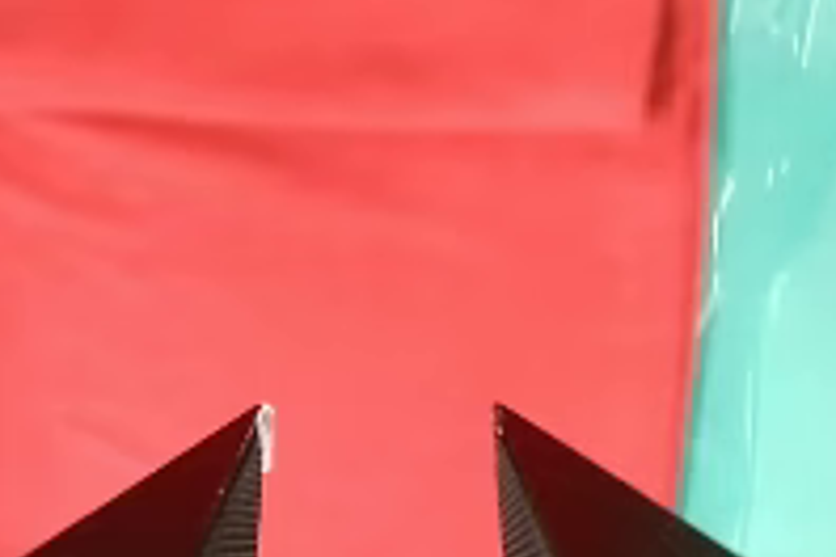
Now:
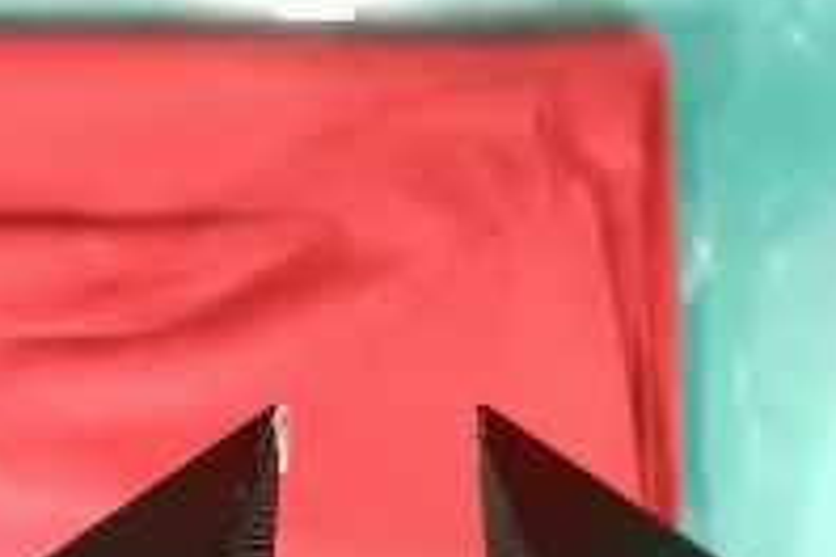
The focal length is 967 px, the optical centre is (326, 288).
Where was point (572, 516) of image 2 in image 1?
on the gripper
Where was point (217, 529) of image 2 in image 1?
on the gripper
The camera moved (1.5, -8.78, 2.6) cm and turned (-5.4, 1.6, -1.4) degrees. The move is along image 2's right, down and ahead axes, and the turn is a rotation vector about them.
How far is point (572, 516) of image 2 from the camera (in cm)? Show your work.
In image 1: it moves with the camera, so can't triangulate
Depth ≈ 12.0 cm
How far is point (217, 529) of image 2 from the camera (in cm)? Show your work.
In image 1: it moves with the camera, so can't triangulate
Depth ≈ 12.4 cm
